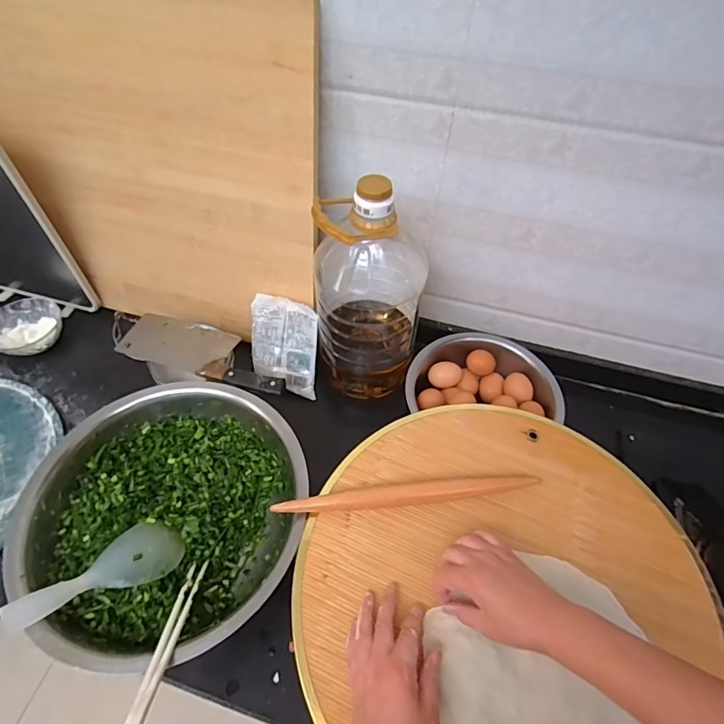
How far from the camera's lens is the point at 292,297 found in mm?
698

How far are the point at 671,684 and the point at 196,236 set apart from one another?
0.749 m

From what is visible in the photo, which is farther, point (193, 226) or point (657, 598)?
point (193, 226)

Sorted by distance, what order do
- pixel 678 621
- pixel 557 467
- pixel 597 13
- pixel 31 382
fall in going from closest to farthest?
pixel 597 13 → pixel 678 621 → pixel 557 467 → pixel 31 382

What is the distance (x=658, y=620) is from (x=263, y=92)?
29.22 inches

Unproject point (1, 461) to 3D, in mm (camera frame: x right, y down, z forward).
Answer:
(-548, 151, 668)

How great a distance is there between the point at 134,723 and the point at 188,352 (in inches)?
18.34

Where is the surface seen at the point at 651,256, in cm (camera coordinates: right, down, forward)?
(39.3, -14.3, 59.8)

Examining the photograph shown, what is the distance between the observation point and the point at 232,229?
0.664 metres

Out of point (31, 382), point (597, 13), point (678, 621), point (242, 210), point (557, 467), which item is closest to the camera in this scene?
point (597, 13)

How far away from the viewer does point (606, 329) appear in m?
0.714

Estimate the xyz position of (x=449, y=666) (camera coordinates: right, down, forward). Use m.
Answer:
(0.086, 0.299, 0.433)

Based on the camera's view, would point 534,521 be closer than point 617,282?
Yes

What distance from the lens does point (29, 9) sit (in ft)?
1.817

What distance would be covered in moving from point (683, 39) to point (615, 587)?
562mm

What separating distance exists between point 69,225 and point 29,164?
10.0cm

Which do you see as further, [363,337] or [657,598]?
[363,337]

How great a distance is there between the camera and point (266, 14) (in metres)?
0.480

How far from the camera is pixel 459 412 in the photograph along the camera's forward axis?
0.622 meters

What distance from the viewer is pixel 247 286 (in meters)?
0.721

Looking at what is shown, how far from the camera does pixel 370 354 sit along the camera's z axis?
674mm

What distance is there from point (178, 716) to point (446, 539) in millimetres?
1010

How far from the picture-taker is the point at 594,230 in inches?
23.17
